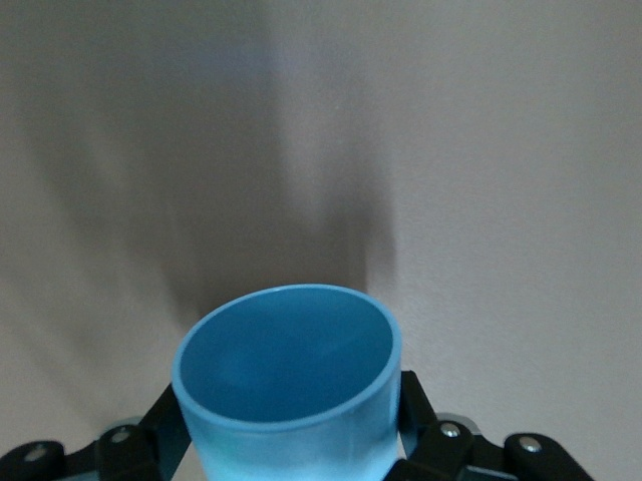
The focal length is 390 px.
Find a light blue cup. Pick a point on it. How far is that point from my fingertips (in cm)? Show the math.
Where the fingertips would meet: at (297, 383), depth ≈ 16.4 cm
Light blue cup: at (286, 376), depth ≈ 17.4 cm
Forward = object depth - fingertip depth = 17.4 - 16.4 = 1.0 cm
Right of the fingertips ≈ -0.6 cm
Down from the fingertips ≈ 0.0 cm
Distance = sqrt(forward^2 + right^2 + down^2) = sqrt(1.0^2 + (-0.6)^2 + 0.0^2) = 1.2 cm
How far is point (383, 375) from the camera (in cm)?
11.6
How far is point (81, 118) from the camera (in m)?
0.169
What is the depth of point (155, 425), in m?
0.116
